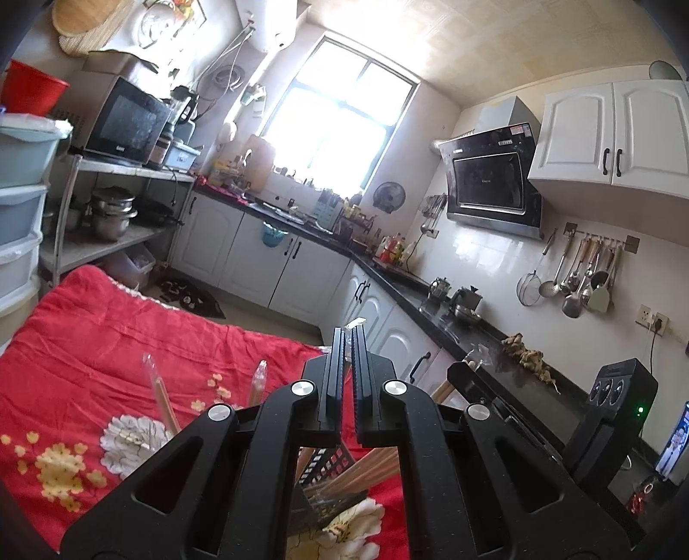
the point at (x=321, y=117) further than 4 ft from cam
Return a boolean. true
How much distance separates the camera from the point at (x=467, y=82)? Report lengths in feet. 6.0
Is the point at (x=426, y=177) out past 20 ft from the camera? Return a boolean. false
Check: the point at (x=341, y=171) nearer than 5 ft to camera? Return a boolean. false
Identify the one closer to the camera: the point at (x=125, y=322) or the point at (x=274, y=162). point at (x=125, y=322)
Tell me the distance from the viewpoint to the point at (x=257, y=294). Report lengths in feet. 6.1
